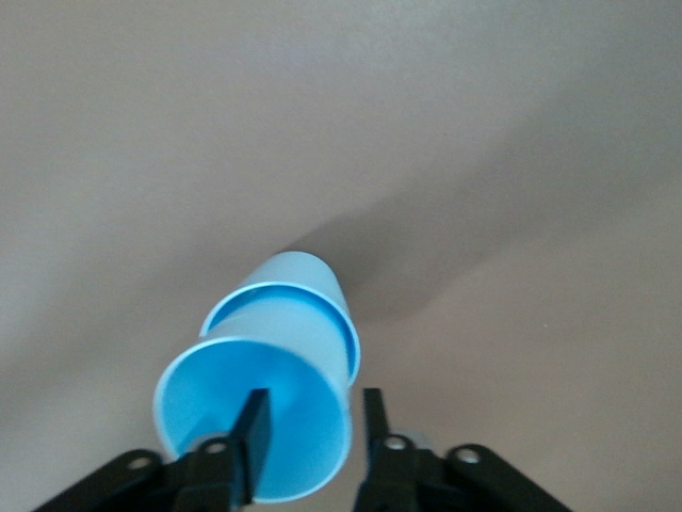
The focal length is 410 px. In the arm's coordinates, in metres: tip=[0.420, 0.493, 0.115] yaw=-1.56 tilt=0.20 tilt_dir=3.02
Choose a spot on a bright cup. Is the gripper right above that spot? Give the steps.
Bright cup: at (280, 335)
Spot straight below the gripper: (318, 387)
Offset right in the picture ≈ -0.010 m
Offset up in the picture ≈ 0.037 m
Picture right, in the arm's axes = (cos(yaw), sin(yaw)) = (cos(-1.56), sin(-1.56)) = (0.011, -1.000)
Picture up, in the arm's axes = (-sin(yaw), cos(yaw)) = (1.000, 0.011)
Move = offset right × picture right + offset up × picture up = -0.010 × (0.011, -1.000) + 0.037 × (1.000, 0.011) = (0.037, 0.010) m
Target = tip + move = (0.420, 0.493) + (0.037, 0.010) = (0.457, 0.503) m
Distance to move = √(0.037² + 0.010²) = 0.038 m
Lined up (within 0.02 m)? 0.038 ≥ 0.02, so no
